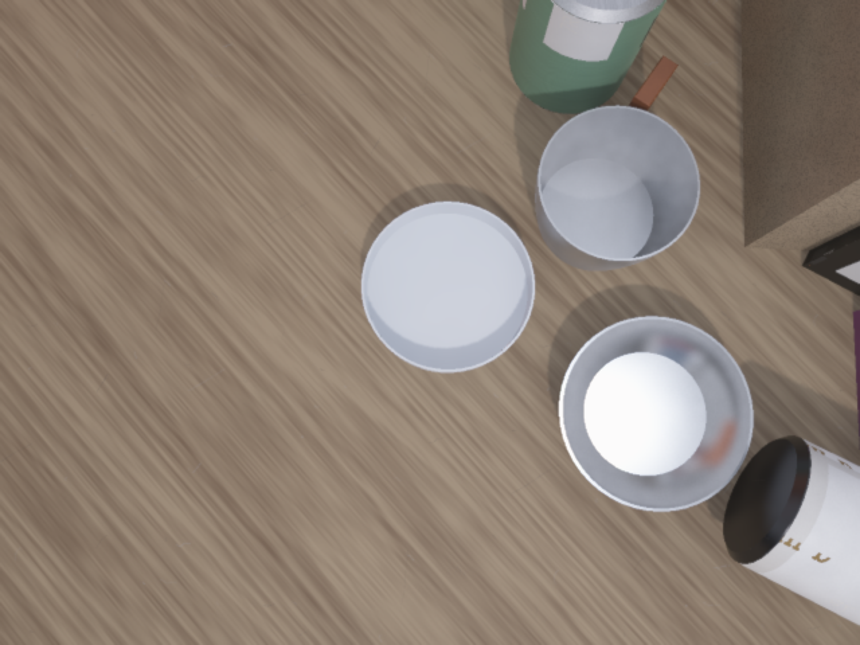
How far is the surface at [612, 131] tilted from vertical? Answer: about 7 deg
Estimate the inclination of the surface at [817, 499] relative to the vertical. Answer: about 80 deg
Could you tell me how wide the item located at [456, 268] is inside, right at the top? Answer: about 10 cm
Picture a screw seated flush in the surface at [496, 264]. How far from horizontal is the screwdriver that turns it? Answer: about 90 deg
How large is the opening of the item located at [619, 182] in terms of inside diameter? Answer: about 8 cm
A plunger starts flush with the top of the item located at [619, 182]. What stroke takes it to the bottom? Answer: about 5 cm
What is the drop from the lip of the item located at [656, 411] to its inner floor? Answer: about 2 cm
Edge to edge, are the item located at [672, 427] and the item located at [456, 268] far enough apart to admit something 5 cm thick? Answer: nope
